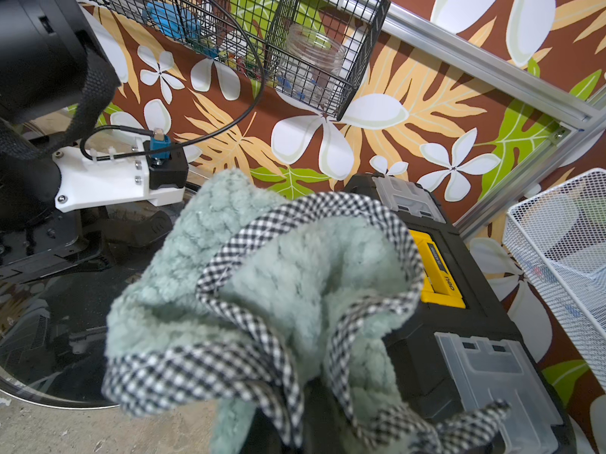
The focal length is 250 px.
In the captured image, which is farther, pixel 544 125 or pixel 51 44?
pixel 544 125

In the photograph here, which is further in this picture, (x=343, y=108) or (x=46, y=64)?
(x=343, y=108)

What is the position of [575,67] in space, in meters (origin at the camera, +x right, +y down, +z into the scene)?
(0.395, -0.217, 0.393)

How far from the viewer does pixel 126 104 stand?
553 millimetres

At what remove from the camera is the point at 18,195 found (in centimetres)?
15.3

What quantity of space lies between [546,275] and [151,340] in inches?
13.49

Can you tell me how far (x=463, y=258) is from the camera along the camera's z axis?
0.415m

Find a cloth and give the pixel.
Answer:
(262, 291)

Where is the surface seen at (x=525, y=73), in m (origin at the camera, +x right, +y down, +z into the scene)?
(0.322, -0.208, 0.388)

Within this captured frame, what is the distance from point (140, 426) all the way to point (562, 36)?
72.5 cm

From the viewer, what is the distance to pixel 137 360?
64 millimetres

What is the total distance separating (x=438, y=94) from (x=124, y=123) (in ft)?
2.209

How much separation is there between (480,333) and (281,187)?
0.458 meters

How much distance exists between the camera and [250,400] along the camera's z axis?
62 mm

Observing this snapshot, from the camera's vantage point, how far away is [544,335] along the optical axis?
37.9 cm

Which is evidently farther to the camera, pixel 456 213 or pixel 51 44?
pixel 456 213

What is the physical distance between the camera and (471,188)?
1.789ft

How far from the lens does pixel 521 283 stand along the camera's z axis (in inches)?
17.38
